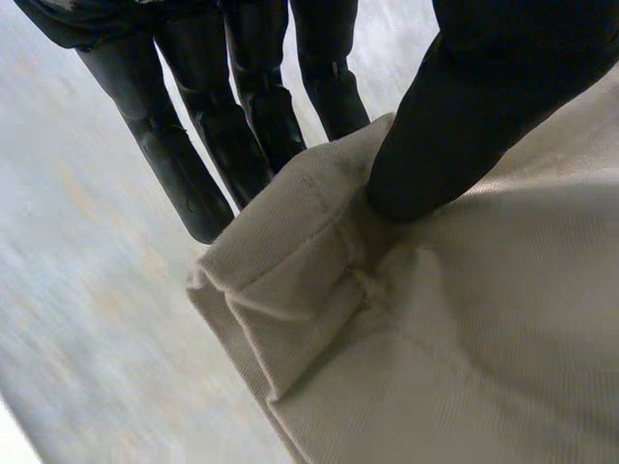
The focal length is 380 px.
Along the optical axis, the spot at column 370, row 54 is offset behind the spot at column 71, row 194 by 13.2 cm.
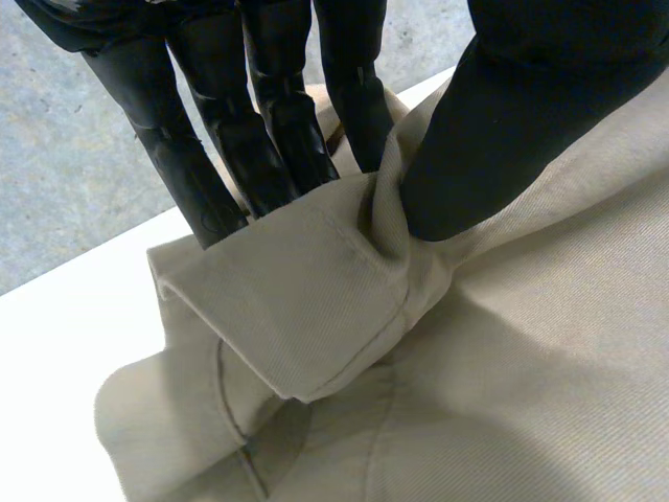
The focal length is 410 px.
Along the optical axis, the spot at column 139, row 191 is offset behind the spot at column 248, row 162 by 39.7 cm.
